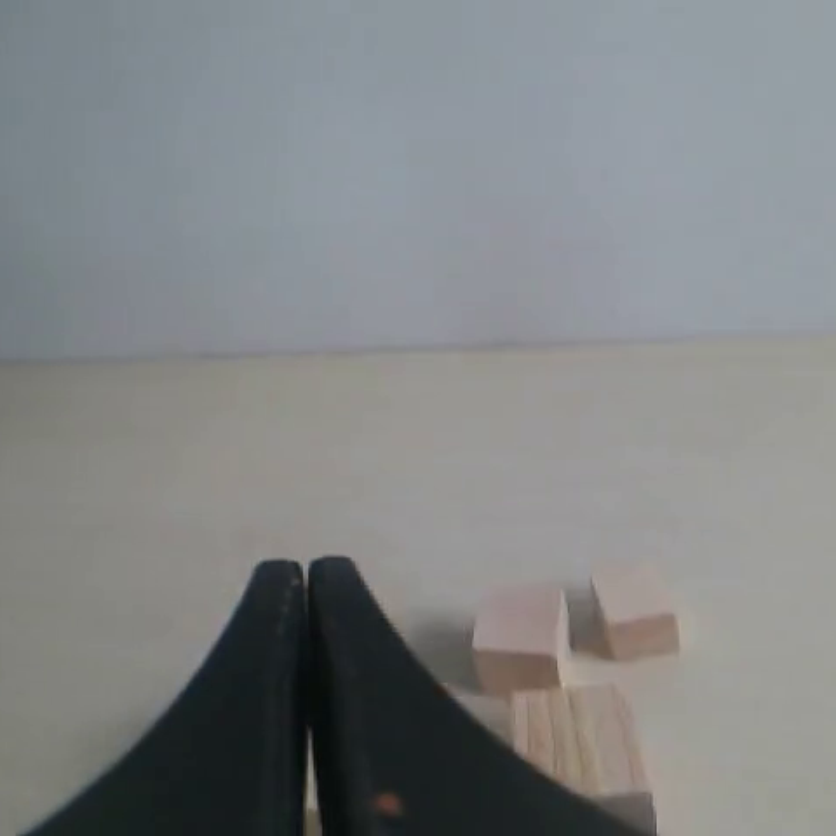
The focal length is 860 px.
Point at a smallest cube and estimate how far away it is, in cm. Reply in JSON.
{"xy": [521, 634], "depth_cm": 50.3}
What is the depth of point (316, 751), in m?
0.11
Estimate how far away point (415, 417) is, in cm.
78.9
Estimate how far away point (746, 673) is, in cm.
50.0
